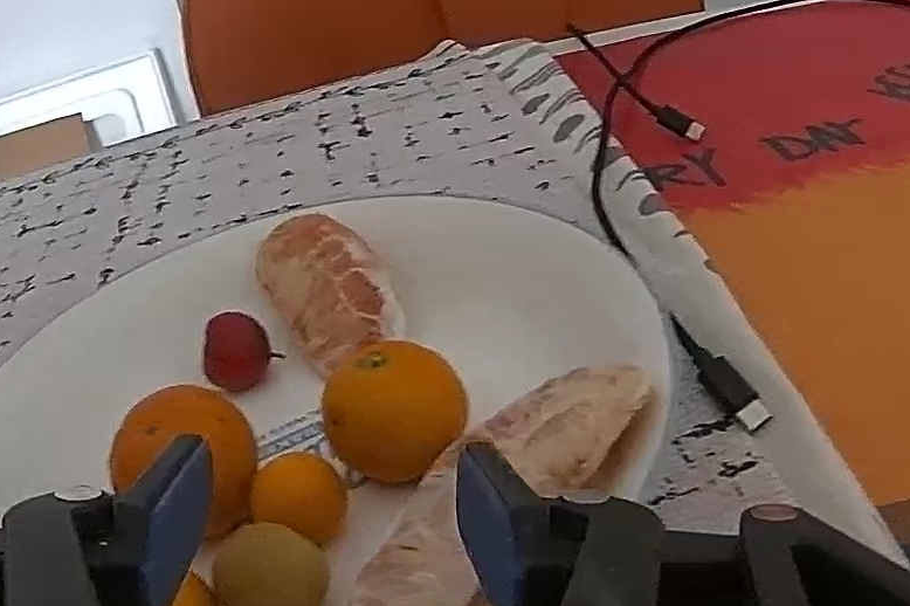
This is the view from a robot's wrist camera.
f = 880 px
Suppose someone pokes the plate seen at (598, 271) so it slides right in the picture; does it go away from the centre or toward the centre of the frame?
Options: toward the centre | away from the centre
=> away from the centre
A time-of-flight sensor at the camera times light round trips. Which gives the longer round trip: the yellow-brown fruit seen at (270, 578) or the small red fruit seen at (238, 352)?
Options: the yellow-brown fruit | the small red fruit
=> the small red fruit
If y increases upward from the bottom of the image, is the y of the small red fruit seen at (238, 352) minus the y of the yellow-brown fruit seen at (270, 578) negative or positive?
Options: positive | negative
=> positive
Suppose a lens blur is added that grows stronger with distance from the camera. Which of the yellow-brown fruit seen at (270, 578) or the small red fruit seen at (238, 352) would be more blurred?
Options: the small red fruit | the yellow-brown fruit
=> the small red fruit
